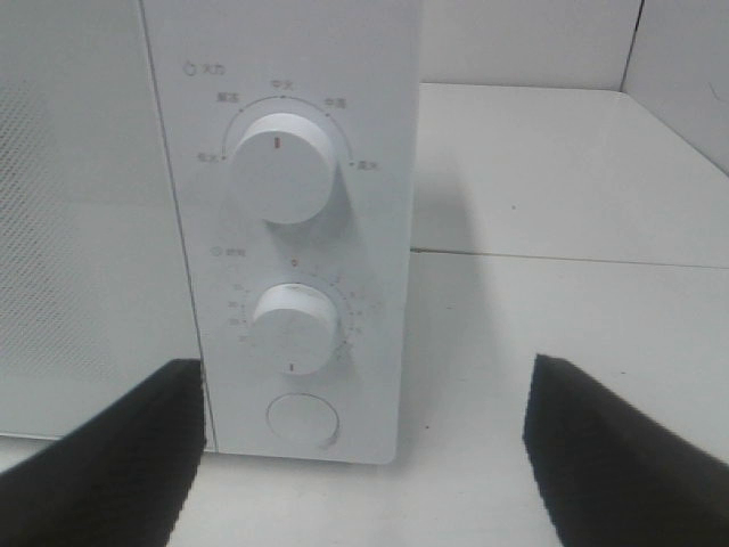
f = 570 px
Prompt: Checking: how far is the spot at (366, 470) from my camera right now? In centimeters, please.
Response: 31.4 centimeters, roughly.

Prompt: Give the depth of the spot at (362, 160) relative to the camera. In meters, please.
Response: The camera is 0.214 meters from the spot at (362, 160).

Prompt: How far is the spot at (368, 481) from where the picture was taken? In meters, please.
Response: It's 0.308 meters away.

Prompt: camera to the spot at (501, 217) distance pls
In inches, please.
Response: Around 23.1 inches.

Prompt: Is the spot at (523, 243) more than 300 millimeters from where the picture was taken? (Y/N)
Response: Y

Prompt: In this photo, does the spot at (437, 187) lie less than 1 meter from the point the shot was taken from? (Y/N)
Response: Y

